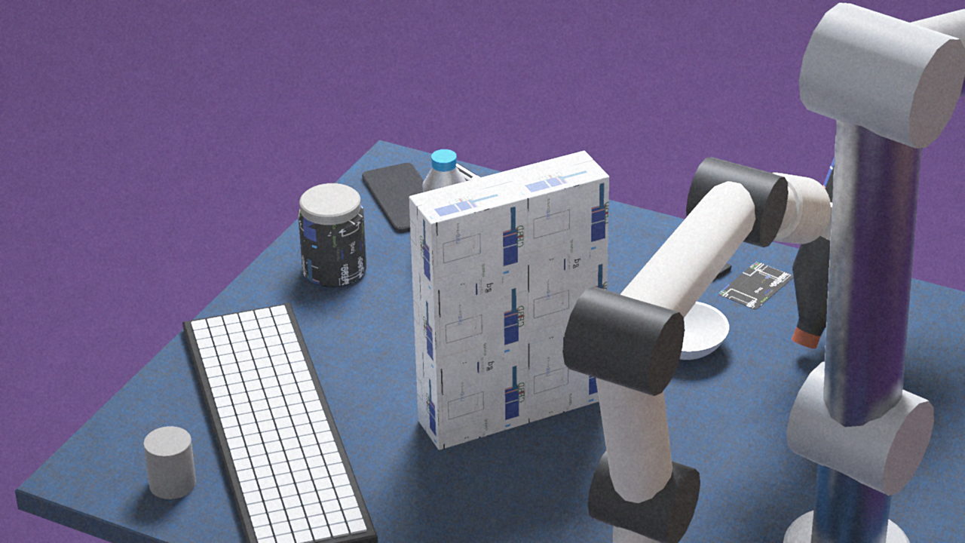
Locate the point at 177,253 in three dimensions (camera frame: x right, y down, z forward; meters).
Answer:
(-0.583, -0.034, 4.206)

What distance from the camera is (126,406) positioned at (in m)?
2.480

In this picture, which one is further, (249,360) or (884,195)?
(249,360)

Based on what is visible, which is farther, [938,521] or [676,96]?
[676,96]

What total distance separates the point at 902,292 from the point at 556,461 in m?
0.530

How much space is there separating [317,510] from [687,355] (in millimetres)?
478

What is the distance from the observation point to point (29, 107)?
4.668 m

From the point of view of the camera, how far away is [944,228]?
423.5 cm

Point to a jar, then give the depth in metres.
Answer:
(332,235), 2.615 metres

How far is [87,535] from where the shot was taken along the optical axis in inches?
139.63

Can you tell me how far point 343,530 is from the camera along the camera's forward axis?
2.276 m

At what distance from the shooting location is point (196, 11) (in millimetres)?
5009

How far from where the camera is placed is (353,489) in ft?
7.656

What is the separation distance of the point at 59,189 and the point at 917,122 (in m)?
2.829

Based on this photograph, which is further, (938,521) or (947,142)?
(947,142)

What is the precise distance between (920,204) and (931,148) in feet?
0.703

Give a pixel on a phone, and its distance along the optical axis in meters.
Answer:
[394,191], 2.822 meters

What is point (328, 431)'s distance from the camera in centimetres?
241.0

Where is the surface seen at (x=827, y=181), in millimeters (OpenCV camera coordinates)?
(388, -101, 2474)
